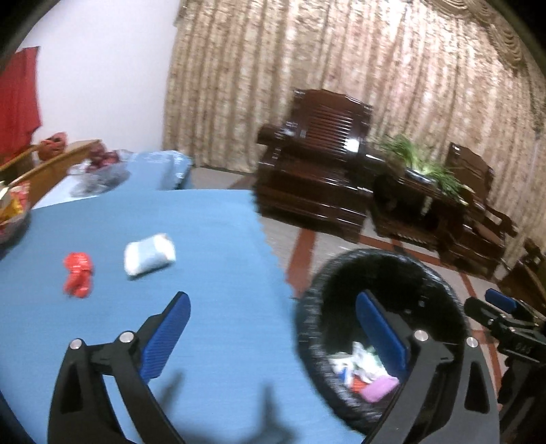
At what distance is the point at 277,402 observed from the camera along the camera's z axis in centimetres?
17.9

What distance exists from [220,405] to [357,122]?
1925 mm

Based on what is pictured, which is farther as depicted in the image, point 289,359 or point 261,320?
point 261,320

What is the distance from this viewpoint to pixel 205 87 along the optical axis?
177.8 cm

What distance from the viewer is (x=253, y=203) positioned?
53.7 cm

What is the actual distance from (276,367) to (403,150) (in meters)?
1.74

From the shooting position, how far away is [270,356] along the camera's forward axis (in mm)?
232

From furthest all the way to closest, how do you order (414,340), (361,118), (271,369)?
(361,118) → (271,369) → (414,340)

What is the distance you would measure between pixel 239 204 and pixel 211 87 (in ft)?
6.61

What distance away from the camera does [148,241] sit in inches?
11.96

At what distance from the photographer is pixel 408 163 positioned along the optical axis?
52.12 inches

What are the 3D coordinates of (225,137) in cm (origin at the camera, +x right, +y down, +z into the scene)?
(-51.7, -102.3, 206.0)

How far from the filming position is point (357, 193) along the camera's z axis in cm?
122.0

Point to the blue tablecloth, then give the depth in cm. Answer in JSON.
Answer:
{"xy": [212, 273], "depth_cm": 33.2}

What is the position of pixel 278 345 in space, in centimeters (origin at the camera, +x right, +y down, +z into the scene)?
(0.8, 14.7, 24.6)

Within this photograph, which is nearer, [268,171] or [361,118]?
[268,171]

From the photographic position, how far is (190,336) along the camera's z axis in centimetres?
23.3

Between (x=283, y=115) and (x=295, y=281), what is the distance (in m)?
1.58
